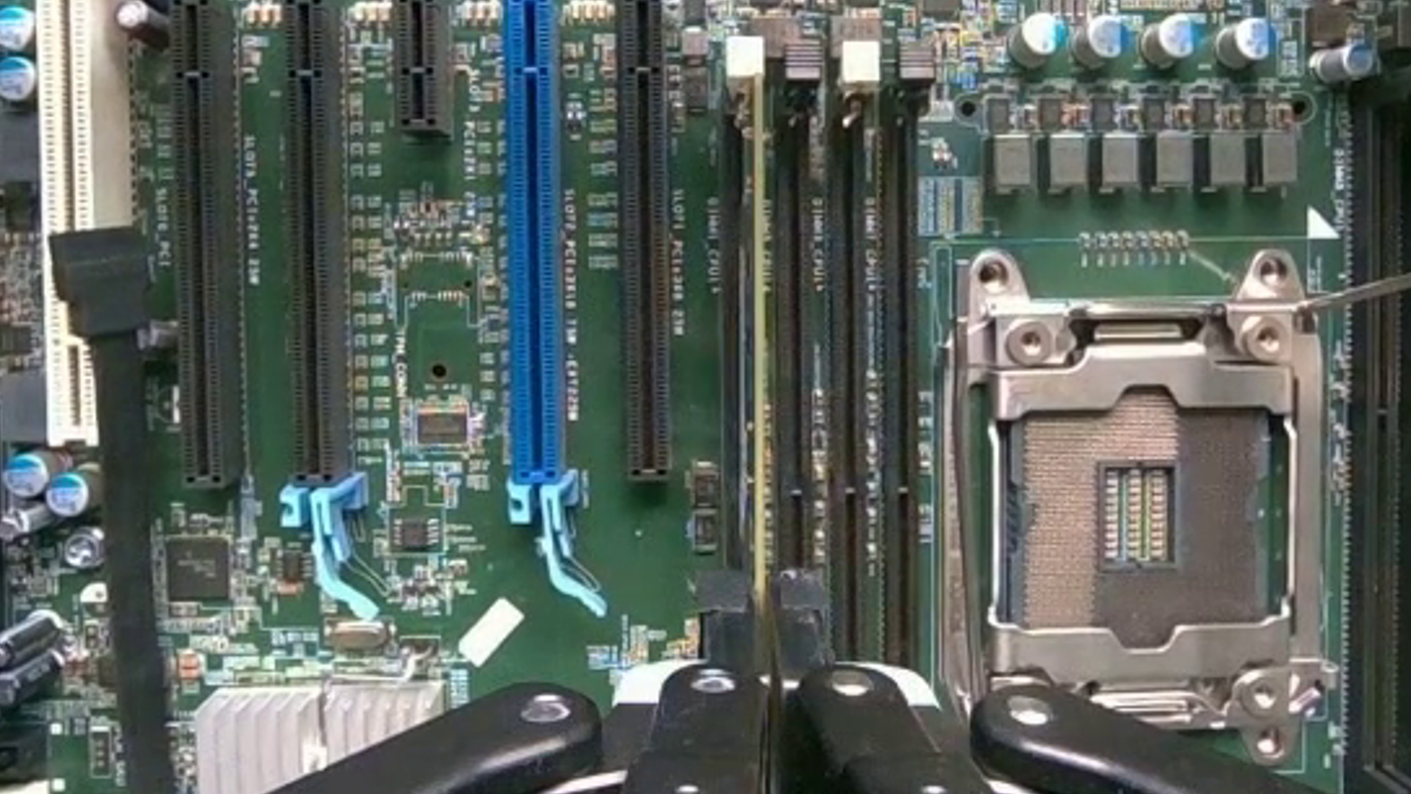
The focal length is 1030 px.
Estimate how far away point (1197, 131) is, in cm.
20.1
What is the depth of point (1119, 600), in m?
0.200
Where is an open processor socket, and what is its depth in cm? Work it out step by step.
Pixel: (1139, 507)
Edges: (948, 504), (1321, 507)
Apparent size = √((1321 − 948)² + (507 − 504)²) = 373 px
Physical size ≈ 7.6 cm
Distance from the camera = focal length × physical size / apparent size = 1030 × 7.6 / 373 = 21.0 cm
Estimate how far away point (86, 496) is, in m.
0.189
